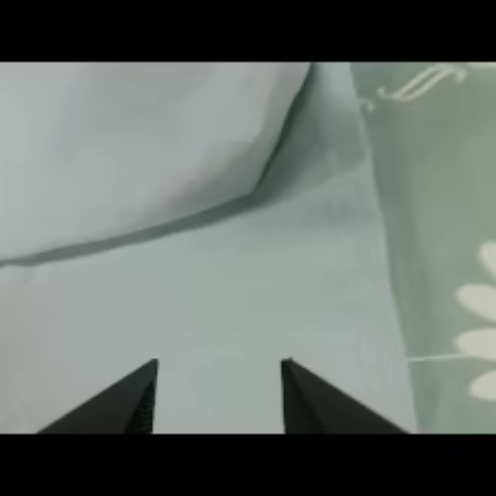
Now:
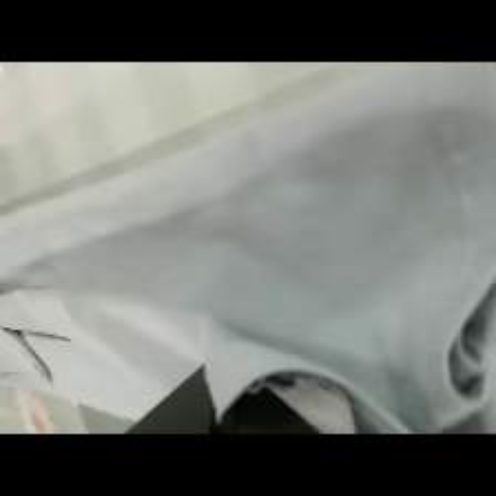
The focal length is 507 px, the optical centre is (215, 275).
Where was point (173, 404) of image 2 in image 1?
on the gripper
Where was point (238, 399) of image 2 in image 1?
on the gripper
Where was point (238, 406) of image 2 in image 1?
on the gripper
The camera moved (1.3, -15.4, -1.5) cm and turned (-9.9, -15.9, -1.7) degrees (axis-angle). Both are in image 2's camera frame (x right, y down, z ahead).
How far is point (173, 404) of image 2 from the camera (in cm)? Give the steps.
Same point in image 1: it moves with the camera, so can't triangulate
Depth ≈ 14.9 cm
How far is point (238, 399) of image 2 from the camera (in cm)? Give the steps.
Same point in image 1: it moves with the camera, so can't triangulate
Depth ≈ 15.4 cm
